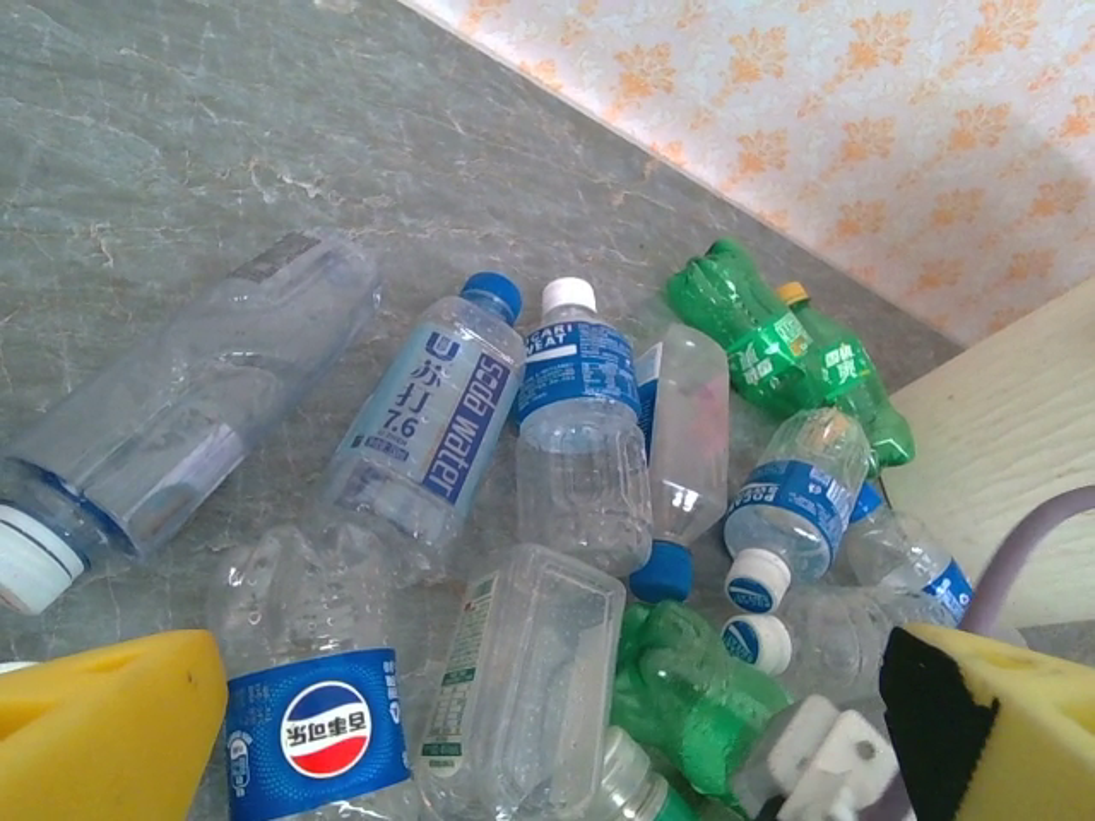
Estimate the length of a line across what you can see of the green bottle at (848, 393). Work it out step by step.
True span ≈ 15.6 cm
Edges: (786, 285), (890, 466)
Span in the image = √((890 − 786)² + (466 − 285)²) = 209 px
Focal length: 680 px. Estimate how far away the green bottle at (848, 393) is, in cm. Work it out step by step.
Depth = focal length × true span / span in the image = 680 × 15.6 / 209 = 50.8 cm
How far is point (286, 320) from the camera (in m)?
0.26
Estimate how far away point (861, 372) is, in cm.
48.7
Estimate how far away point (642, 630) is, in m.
0.30
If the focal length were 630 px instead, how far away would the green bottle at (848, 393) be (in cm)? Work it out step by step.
Depth = focal length × true span / span in the image = 630 × 15.6 / 209 = 47.0 cm
